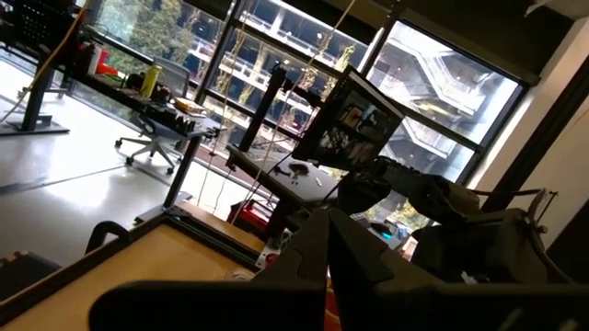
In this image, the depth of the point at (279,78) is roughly 1.3 m.
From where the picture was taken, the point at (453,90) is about 3.5 m away.
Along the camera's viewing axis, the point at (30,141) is 2.5 m out.
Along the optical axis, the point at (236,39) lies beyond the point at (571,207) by 0.7 m.
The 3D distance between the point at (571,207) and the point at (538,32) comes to 1.9 m.
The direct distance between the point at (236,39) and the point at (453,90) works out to 2.6 m.
